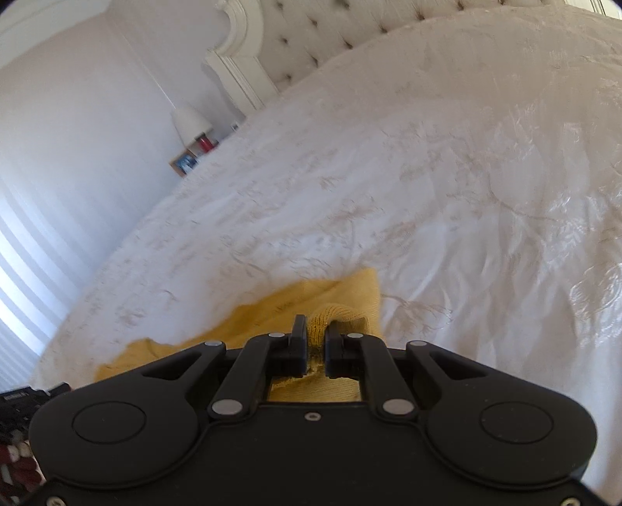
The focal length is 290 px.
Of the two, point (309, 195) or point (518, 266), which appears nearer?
point (518, 266)

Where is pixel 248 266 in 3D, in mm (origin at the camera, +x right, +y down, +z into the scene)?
(-75, 7, 313)

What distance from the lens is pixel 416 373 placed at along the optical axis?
0.255 ft

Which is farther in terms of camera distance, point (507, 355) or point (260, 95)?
point (260, 95)

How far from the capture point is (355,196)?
0.308 m

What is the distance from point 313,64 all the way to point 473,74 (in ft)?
2.530

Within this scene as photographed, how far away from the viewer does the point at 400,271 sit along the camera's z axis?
208 mm

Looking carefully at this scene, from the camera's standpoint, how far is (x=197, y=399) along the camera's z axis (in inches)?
2.53

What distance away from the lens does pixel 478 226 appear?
0.191m

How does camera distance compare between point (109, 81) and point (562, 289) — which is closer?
point (562, 289)

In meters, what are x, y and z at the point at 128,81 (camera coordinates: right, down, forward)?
(-1.110, -1.051, 1.193)

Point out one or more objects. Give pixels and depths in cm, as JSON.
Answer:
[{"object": "white patterned bedspread", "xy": [427, 194], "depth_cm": 24.9}]

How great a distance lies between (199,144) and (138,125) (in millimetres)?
478

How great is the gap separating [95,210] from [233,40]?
105.2 centimetres

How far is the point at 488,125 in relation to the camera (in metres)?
0.267

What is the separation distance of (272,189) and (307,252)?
0.206 meters

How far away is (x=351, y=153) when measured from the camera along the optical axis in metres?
0.392

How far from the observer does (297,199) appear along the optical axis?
372 millimetres
